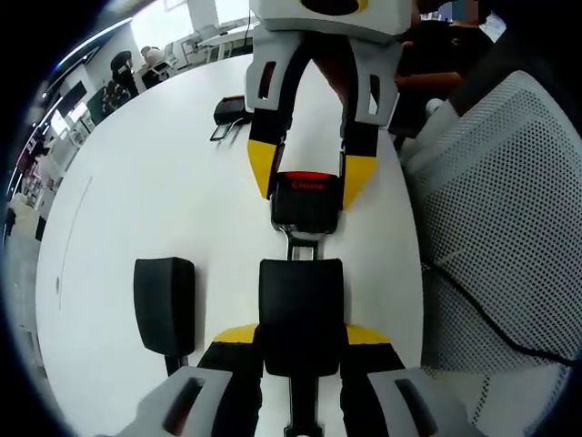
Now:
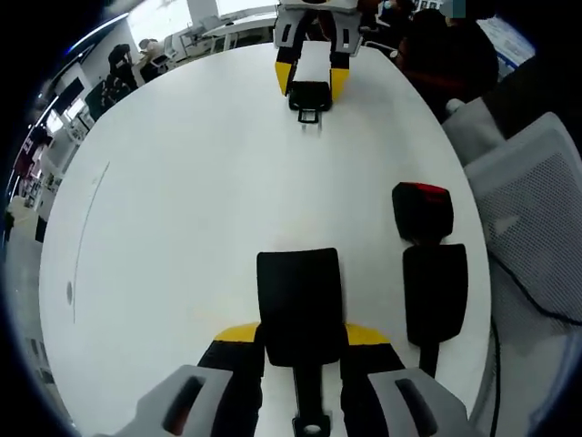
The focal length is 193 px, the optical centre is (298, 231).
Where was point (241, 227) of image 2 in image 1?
[149, 236]
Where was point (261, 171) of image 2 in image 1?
[171, 188]
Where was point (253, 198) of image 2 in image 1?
[160, 212]
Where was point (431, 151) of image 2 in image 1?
hidden
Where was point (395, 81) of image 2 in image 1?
hidden
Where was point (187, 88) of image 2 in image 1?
[154, 108]
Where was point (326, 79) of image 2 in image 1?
hidden
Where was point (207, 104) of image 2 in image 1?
[160, 125]
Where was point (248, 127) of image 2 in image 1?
[177, 148]
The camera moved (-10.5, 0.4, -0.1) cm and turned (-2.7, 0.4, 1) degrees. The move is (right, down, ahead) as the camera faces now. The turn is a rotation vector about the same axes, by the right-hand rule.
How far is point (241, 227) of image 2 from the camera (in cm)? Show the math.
In image 1: (149, 236)
Lens distortion: too large to triangulate
Estimated depth ≈ 15.3 cm
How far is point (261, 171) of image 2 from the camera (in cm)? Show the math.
In image 1: (171, 188)
Lens distortion: too large to triangulate
Estimated depth ≈ 17.1 cm
